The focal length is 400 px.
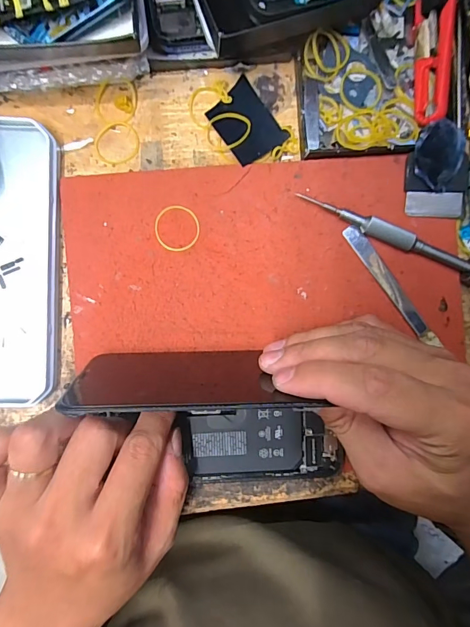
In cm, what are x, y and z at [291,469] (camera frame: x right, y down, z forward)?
(3.6, 10.0, 25.7)

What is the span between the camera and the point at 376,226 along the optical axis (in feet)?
0.853

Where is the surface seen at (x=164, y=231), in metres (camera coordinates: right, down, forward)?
(-0.046, -0.053, 0.261)

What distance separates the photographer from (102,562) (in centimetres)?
18.5

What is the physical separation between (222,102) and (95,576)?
28.0 centimetres

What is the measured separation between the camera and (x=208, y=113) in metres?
0.265

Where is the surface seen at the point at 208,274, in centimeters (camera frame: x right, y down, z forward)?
(-1.7, -2.5, 26.3)

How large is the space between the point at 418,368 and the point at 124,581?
0.596ft

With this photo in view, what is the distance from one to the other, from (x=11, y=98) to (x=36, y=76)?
3.2cm

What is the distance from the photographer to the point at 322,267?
0.267 meters

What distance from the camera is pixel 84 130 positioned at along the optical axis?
262mm

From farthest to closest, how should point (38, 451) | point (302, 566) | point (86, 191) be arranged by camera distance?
point (302, 566) > point (86, 191) > point (38, 451)

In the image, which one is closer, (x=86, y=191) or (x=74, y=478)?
(x=74, y=478)

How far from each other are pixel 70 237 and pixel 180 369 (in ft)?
0.362

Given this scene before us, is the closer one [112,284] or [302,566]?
[112,284]

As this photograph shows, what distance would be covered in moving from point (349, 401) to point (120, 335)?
0.492ft

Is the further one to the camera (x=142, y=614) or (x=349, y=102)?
(x=142, y=614)

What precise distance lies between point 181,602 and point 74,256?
0.259 meters

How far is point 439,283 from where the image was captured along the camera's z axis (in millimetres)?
272

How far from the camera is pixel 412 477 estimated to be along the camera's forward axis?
19.7 centimetres

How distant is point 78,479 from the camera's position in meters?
0.193

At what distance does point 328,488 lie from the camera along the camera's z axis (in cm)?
27.0

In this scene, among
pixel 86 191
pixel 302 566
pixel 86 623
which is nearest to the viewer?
pixel 86 623
